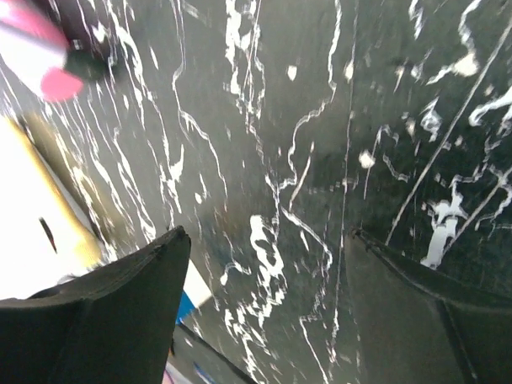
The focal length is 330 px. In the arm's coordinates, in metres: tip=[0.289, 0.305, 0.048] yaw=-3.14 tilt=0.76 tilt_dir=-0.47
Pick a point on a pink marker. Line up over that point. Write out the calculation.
Pink marker: at (36, 51)
Going straight down, the gripper lands at: (305, 204)
Gap right in the picture ≈ -0.184 m
Gap up in the picture ≈ 0.061 m
Picture right, in the arm's axes = (cos(yaw), sin(yaw)) = (cos(-3.14), sin(-3.14)) = (-1.000, -0.002)
Picture up, in the arm's axes = (-sin(yaw), cos(yaw)) = (0.002, -1.000)
Move = gap right * picture right + gap up * picture up = -0.184 * (-1.000, -0.002) + 0.061 * (0.002, -1.000) = (0.184, -0.061) m
Target = tip + move = (0.289, 0.305) + (0.184, -0.061) = (0.473, 0.244) m
Length of the move = sqrt(0.184^2 + (-0.061)^2) = 0.194 m
Lined up to begin with (within 0.02 m)? 0.194 >= 0.02, so no
